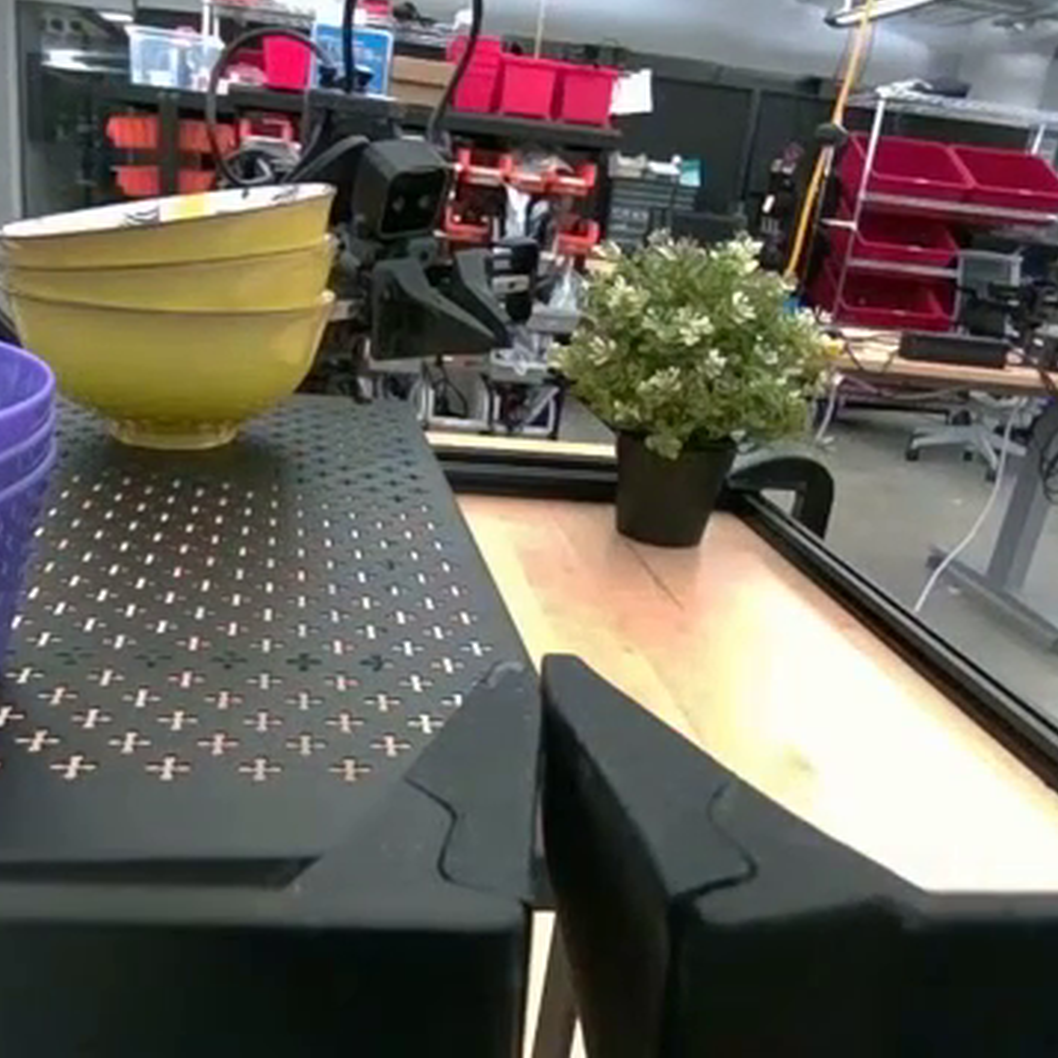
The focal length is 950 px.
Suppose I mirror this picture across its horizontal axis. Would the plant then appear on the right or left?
Right.

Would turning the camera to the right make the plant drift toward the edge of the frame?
No.

